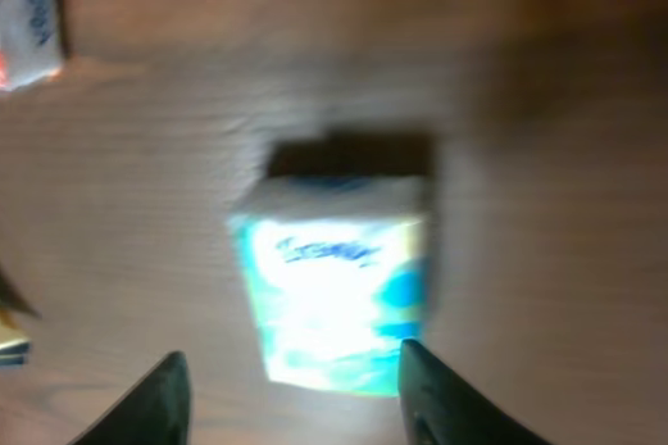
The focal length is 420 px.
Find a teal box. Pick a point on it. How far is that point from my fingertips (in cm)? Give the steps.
Where the fingertips would meet: at (283, 381), depth: about 9.5 cm
Teal box: at (335, 289), depth: about 11.4 cm
Ahead = object depth - fingertip depth = 11.4 - 9.5 = 1.9 cm
Right of the fingertips: about 1.4 cm
Down from the fingertips: about -1.8 cm
Straight-line distance = sqrt(ahead^2 + right^2 + down^2) = sqrt(1.9^2 + 1.4^2 + (-1.8)^2) = 3.0 cm
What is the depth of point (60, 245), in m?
0.19
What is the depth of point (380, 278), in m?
0.11
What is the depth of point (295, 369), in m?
0.14
